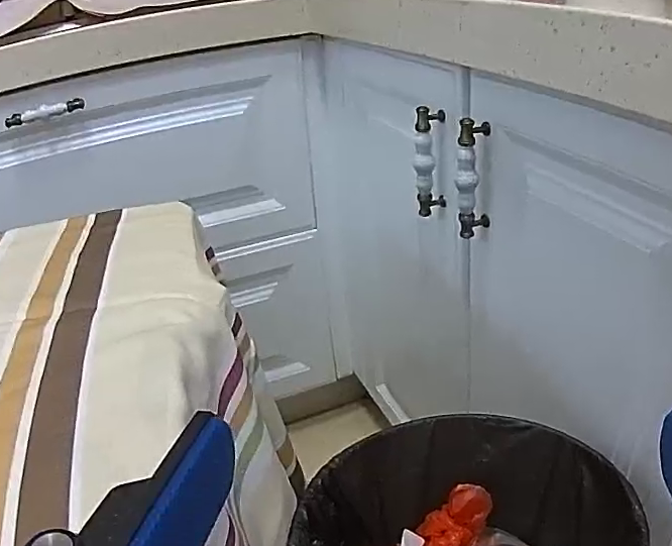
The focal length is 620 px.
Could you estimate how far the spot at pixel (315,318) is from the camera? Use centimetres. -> Estimated at 108.9 centimetres.
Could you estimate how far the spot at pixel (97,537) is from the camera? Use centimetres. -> Estimated at 8.4 centimetres.
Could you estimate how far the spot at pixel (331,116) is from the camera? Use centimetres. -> Estimated at 91.4 centimetres.
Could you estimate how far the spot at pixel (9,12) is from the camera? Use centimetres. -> Estimated at 77.2 centimetres.
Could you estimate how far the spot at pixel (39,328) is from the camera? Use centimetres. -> Estimated at 40.7 centimetres.
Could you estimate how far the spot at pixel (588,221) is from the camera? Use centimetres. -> Estimated at 44.2 centimetres.
